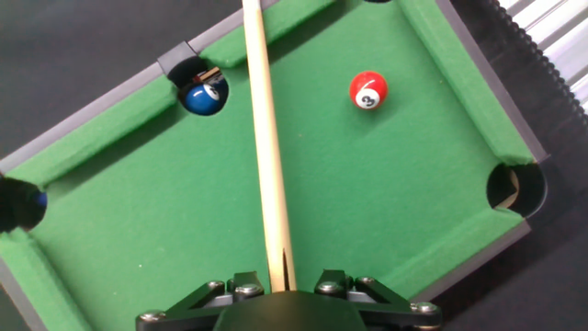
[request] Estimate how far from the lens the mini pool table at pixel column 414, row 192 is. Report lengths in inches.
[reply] 11
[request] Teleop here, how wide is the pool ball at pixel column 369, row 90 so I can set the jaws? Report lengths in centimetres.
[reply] 2
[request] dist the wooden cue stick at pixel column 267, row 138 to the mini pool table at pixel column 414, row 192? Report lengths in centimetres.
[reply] 11
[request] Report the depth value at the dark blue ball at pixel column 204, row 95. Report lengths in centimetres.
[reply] 29
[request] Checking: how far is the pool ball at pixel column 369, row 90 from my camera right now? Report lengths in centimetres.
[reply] 27
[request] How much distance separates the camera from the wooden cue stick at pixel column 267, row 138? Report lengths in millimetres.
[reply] 261
